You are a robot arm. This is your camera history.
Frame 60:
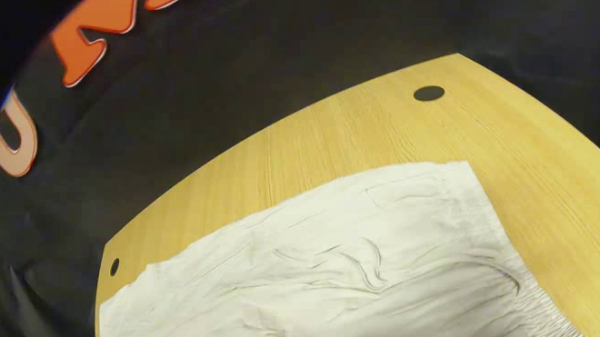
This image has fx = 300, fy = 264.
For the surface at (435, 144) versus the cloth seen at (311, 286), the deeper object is the surface at (435, 144).
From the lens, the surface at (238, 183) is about 0.489 m away.
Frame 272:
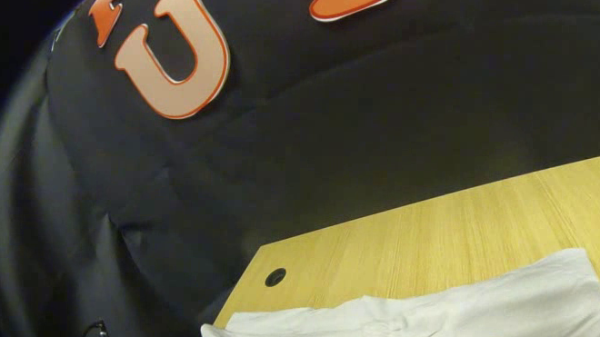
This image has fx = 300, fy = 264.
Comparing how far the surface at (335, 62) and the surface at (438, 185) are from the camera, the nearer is the surface at (335, 62).
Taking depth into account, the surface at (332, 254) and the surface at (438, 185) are 0.240 m apart.
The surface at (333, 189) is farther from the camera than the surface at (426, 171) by 0.081 m.
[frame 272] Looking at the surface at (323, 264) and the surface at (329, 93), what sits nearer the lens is the surface at (329, 93).
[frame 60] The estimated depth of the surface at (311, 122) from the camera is 0.527 m.
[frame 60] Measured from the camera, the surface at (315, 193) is 0.363 m away.
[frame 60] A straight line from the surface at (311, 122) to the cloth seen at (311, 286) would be 0.343 m long.
